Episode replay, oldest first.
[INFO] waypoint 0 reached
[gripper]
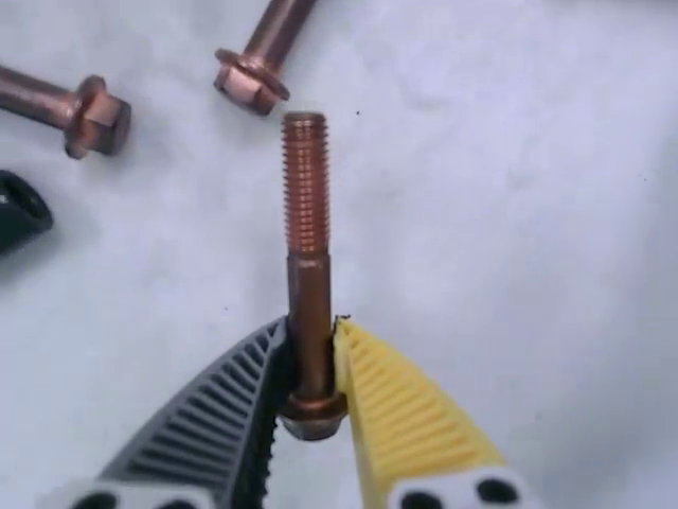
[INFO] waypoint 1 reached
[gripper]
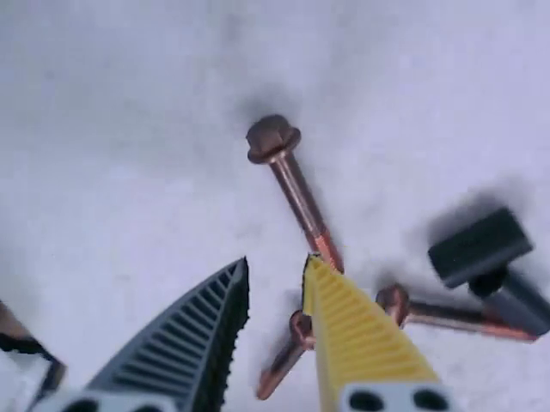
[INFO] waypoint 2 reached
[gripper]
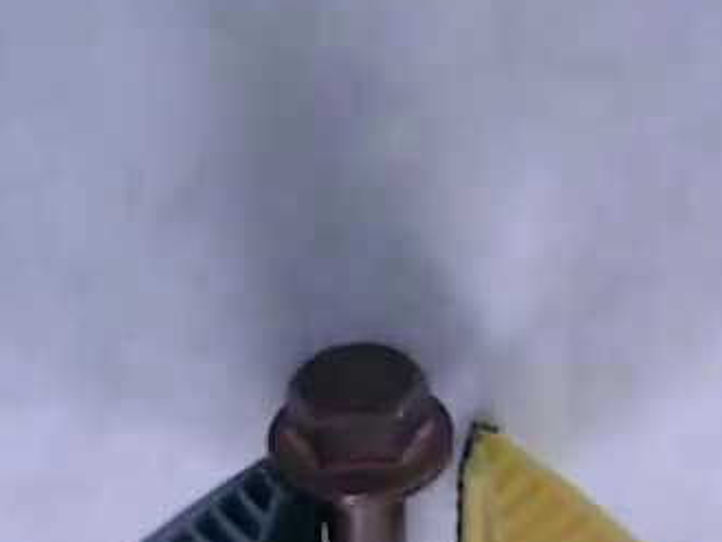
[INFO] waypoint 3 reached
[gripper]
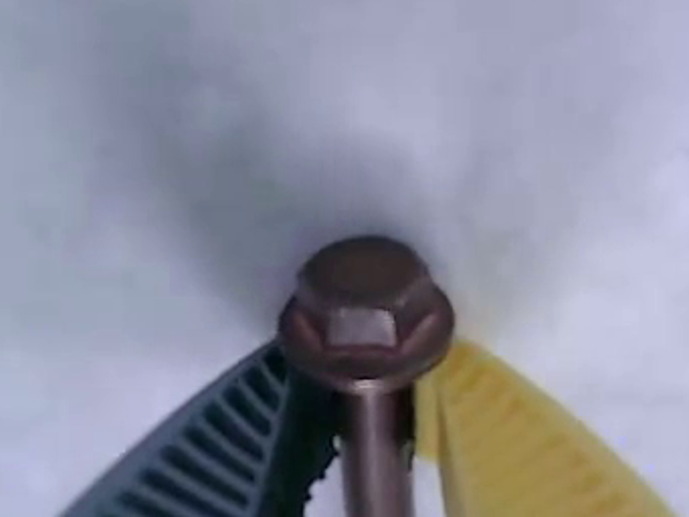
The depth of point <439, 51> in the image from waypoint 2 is eleven centimetres.
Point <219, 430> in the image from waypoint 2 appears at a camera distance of thirteen centimetres.
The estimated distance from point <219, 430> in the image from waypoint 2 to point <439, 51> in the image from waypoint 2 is six centimetres.
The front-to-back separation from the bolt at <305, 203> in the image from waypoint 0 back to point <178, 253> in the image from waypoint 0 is four centimetres.
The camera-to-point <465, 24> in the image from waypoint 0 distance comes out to fifteen centimetres.
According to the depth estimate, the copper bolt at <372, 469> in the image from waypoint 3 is twelve centimetres from the camera.
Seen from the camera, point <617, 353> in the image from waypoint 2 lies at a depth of twelve centimetres.
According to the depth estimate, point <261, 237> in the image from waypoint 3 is eleven centimetres from the camera.
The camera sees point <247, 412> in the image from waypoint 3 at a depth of eleven centimetres.
